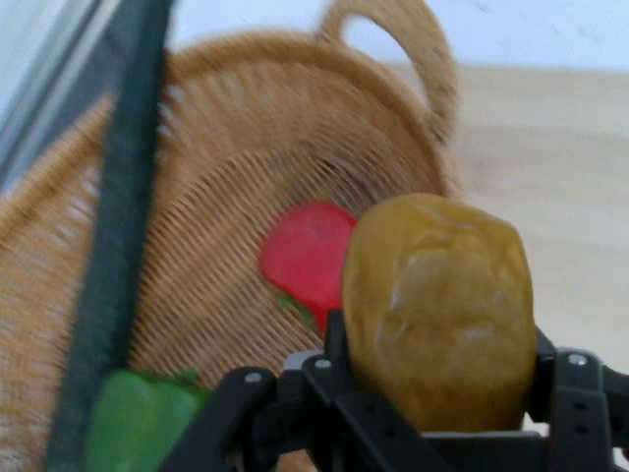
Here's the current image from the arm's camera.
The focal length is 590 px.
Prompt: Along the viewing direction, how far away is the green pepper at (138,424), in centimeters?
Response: 32.9

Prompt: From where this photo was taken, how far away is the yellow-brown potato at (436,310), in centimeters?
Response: 13.3

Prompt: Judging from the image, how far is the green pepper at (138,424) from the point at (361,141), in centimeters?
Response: 22.5

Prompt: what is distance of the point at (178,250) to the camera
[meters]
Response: 0.426

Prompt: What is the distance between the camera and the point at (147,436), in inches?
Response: 12.8

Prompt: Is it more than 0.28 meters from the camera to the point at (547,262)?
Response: yes

